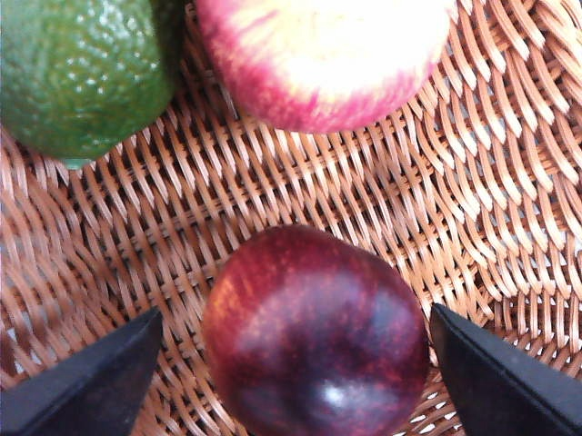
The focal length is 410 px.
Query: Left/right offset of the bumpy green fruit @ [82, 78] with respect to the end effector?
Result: 5.5 cm to the left
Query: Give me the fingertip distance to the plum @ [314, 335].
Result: 2.5 cm
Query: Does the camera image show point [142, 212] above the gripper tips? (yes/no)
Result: yes
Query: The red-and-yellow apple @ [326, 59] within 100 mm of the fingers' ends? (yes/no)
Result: yes
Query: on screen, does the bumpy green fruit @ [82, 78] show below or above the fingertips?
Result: above
